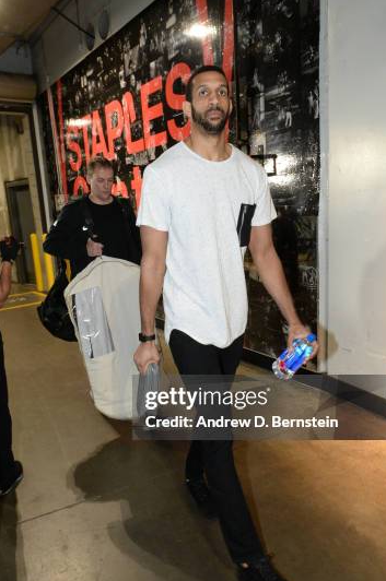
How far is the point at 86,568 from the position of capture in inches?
68.5

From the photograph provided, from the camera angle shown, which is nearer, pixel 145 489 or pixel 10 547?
pixel 10 547

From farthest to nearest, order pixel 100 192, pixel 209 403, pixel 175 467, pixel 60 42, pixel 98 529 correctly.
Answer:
pixel 60 42, pixel 100 192, pixel 175 467, pixel 98 529, pixel 209 403

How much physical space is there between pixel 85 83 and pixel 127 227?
3.89 m

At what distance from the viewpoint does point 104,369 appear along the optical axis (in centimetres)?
245

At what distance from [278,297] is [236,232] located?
0.37 meters

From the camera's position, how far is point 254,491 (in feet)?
7.01

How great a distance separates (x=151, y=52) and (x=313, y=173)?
8.18 ft

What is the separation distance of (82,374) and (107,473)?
1593mm

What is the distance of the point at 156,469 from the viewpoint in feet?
7.80

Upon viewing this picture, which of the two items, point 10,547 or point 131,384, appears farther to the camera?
point 131,384

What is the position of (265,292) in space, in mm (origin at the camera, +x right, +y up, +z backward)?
(586, -14, -3639)

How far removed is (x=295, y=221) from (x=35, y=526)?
2.45 meters

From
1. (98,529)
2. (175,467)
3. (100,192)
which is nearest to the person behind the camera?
(98,529)

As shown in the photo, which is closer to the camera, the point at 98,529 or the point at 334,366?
the point at 98,529

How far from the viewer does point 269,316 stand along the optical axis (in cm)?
363

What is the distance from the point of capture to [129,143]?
5.14 m

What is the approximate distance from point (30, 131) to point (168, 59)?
430 cm

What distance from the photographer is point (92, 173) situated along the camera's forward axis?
2.82 metres

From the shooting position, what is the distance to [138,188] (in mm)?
5113

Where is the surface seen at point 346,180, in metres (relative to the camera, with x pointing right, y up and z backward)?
(0.94, 0.67, -2.76)

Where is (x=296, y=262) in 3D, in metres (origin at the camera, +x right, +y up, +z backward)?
(0.75, 0.20, -3.23)

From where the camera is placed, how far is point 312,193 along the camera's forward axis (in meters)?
3.04
